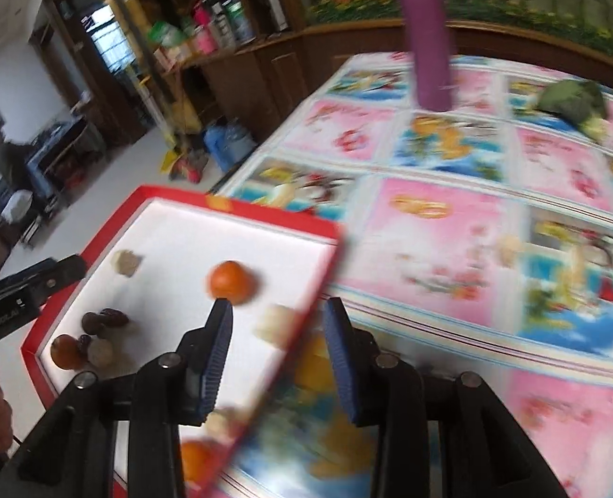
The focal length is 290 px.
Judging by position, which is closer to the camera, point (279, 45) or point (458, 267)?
point (458, 267)

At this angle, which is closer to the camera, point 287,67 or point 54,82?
point 287,67

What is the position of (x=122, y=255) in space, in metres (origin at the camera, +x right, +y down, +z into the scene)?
(-0.177, 0.008, 0.241)

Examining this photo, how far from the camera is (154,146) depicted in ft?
8.549

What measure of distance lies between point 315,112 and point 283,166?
0.124 meters

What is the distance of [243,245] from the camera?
24.8 cm

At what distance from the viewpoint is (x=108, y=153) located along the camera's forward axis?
9.974 ft

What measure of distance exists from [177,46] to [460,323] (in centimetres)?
193.2

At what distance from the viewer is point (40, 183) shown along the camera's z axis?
6.807 feet

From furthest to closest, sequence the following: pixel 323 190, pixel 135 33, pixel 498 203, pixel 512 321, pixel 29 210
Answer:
pixel 29 210 → pixel 135 33 → pixel 323 190 → pixel 498 203 → pixel 512 321

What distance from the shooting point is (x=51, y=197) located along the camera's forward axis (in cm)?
245.6

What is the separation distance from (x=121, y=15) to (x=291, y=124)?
209.7 cm

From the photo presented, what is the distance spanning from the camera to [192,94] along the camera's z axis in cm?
169.3

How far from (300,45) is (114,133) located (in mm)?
3009

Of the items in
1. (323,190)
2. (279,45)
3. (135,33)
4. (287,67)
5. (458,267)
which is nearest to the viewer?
(458,267)

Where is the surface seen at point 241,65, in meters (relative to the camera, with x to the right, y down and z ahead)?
(-0.305, -0.918, 1.215)

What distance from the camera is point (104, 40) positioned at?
2.969 metres

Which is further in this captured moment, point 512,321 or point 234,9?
point 234,9

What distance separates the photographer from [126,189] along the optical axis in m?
2.161

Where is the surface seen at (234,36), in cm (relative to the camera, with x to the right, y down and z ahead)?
(-37.9, -119.7, 127.8)

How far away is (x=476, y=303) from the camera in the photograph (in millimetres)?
174

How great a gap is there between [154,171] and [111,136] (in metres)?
1.634

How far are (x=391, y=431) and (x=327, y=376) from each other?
0.407 feet
